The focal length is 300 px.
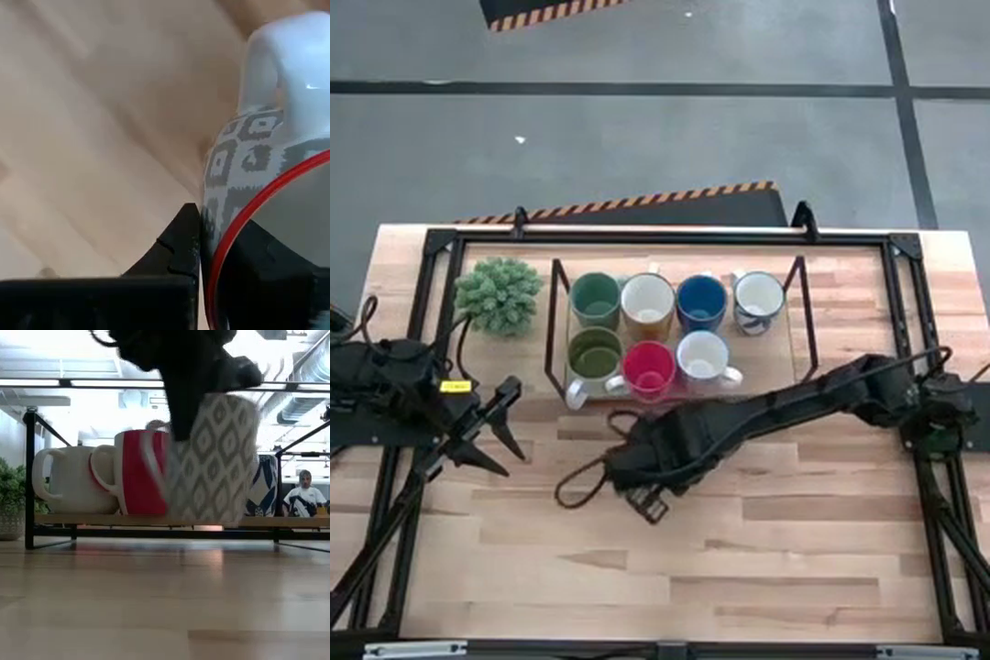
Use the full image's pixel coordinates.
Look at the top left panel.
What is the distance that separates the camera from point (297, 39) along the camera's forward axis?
7.4 centimetres

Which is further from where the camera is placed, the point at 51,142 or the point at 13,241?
the point at 13,241

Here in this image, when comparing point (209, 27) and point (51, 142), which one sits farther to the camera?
point (51, 142)

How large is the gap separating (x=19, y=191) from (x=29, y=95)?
0.237 ft

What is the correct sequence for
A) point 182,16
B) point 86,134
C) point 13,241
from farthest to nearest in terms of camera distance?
point 13,241, point 86,134, point 182,16

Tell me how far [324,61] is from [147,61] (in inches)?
5.61

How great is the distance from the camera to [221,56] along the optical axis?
194mm

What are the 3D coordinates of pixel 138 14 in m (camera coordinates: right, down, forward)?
(-0.016, -0.096, 0.191)

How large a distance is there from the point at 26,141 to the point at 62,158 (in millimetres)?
27

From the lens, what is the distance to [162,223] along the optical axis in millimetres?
226

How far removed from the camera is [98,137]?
212 millimetres

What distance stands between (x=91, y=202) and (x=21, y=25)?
0.128 meters

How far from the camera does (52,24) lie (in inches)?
7.70

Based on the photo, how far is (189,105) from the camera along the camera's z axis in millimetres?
203

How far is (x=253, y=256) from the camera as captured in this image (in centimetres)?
6.6

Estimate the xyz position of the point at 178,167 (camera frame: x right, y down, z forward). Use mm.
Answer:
(10, 2, 214)

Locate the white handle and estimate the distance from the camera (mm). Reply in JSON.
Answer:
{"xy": [297, 63], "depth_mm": 73}

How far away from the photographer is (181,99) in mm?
202
